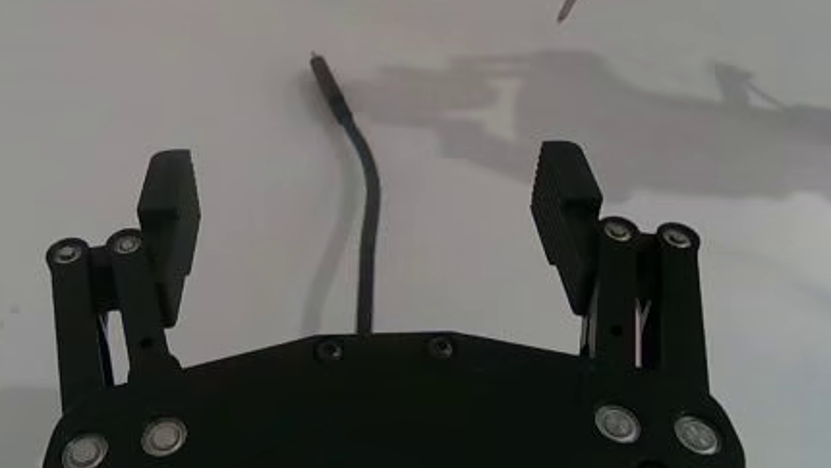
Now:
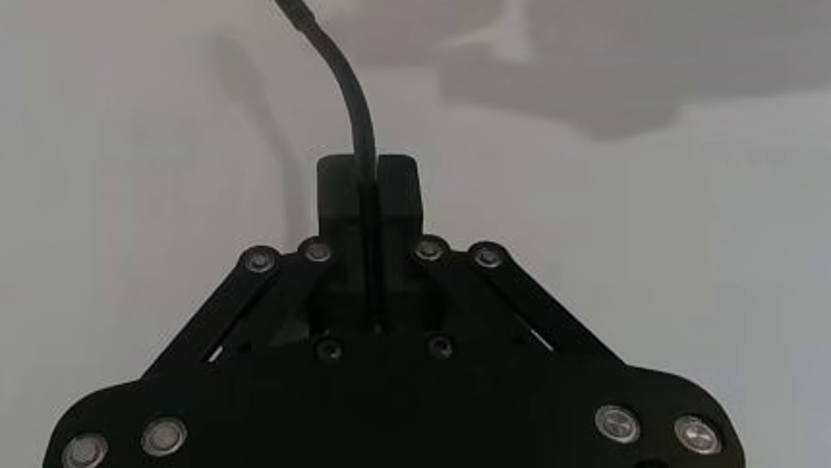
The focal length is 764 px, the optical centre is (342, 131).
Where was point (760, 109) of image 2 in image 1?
[684, 203]
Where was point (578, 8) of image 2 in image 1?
[555, 108]
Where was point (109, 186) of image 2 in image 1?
hidden
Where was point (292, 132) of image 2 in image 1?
[316, 157]
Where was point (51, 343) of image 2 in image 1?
hidden
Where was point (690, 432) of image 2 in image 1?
on the gripper
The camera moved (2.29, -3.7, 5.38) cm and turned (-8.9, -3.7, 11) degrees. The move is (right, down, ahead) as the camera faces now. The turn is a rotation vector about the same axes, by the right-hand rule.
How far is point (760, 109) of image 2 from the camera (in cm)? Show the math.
In image 1: (684, 203)
Lens distortion: small
Without the rotation = (684, 203) rotated by (8.9, 3.7, -11) degrees = (743, 11)
Parallax in y = 11 - 109 = -98 px
Pixels from centre = 11 - 131 = -120 px
Depth = (focal length * move down - pixels from centre * move ahead) / parallax = (764 * (-3.7) - (-120) * 5.38) / (-98) = (-2826.8 - (-645.6)) / (-98) = -2181.2 / (-98) = 22.3 cm
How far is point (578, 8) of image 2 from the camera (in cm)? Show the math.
In image 1: (555, 108)
Lens distortion: small
Without the rotation = (555, 108) rotated by (8.9, 3.7, -11) degrees = (594, -61)
Parallax in y = -61 - 8 = -69 px
Pixels from centre = -61 - 131 = -192 px
Depth = (focal length * move down - pixels from centre * move ahead) / parallax = (764 * (-3.7) - (-192) * 5.38) / (-69) = (-2826.8 - (-1032.96)) / (-69) = -1793.84 / (-69) = 26.0 cm
